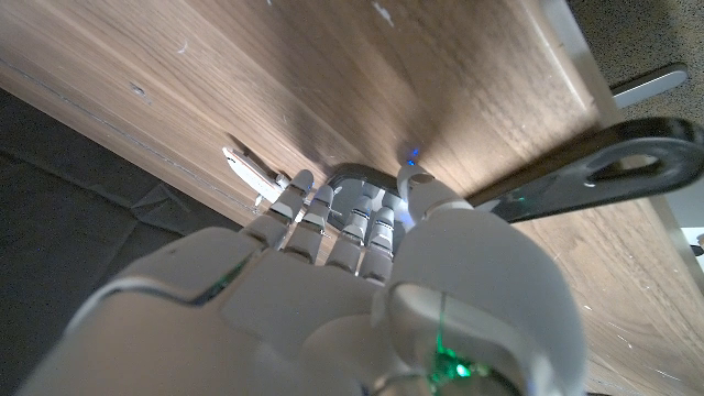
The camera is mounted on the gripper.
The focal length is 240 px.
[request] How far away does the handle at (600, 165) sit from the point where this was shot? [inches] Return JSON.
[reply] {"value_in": 3.0}
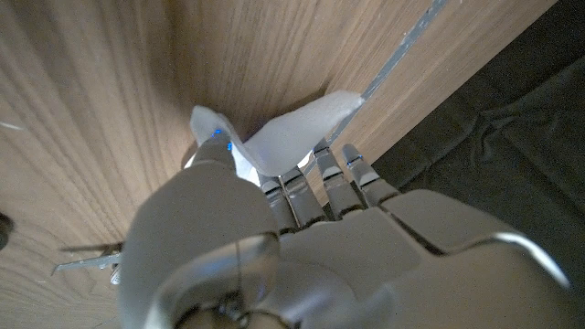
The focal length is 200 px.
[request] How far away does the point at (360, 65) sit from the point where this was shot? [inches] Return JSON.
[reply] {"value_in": 6.6}
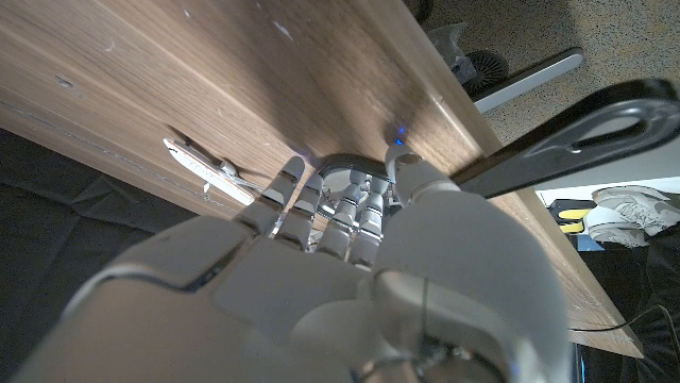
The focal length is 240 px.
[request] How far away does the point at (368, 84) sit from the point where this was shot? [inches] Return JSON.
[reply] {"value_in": 4.7}
